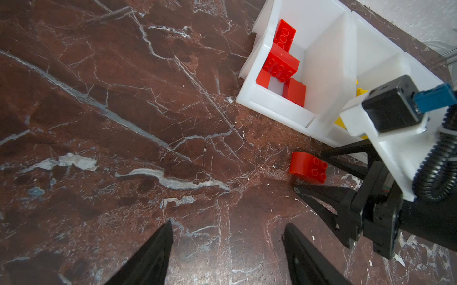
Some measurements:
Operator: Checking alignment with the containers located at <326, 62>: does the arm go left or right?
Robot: right
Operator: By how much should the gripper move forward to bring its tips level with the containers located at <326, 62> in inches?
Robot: 7.7 in
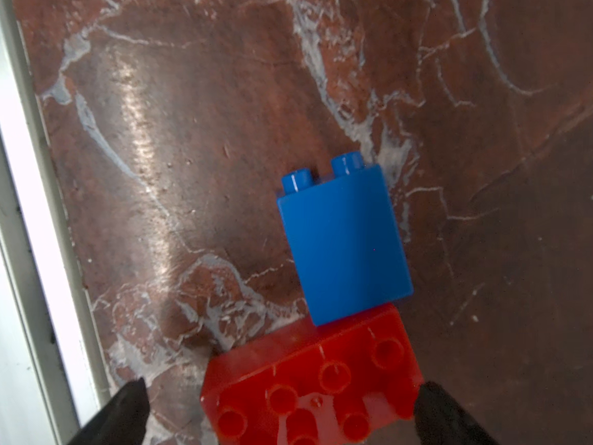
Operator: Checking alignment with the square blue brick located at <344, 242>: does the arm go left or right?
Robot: right
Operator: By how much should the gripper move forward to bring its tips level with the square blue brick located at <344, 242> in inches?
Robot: 0.9 in
